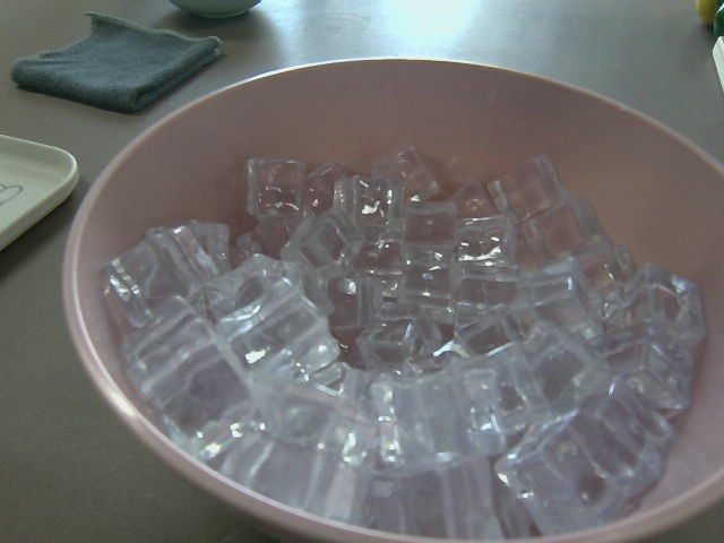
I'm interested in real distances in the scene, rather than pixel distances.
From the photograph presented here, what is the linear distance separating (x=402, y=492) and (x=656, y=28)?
0.58 m

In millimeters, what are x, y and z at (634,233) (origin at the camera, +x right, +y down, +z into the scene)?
(109, -16, 211)

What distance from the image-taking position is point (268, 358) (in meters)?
0.17

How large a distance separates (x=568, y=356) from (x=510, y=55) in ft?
1.30

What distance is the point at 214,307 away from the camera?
0.17 meters

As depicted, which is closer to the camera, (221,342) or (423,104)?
(221,342)

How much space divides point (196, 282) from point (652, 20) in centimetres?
58.5

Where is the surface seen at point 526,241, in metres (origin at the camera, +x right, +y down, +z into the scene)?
(0.069, -0.014, 0.221)

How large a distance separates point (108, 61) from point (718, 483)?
489 mm

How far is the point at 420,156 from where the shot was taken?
0.25m

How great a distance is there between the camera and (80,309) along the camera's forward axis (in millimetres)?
139

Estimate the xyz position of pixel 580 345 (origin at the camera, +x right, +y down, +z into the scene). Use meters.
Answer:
(0.066, 0.022, 0.160)

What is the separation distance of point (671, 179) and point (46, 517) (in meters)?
0.26

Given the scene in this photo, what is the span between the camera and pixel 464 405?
15.0 centimetres

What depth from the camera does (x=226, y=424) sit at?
142 millimetres

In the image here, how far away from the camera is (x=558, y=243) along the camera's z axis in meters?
0.22

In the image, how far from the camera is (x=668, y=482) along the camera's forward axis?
5.22 inches

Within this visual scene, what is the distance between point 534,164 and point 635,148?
0.04 metres

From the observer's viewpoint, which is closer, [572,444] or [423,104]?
[572,444]

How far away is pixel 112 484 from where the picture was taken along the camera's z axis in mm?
193

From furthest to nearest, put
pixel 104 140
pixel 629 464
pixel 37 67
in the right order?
pixel 37 67, pixel 104 140, pixel 629 464

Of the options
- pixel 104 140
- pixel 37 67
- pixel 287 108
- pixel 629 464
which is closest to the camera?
pixel 629 464
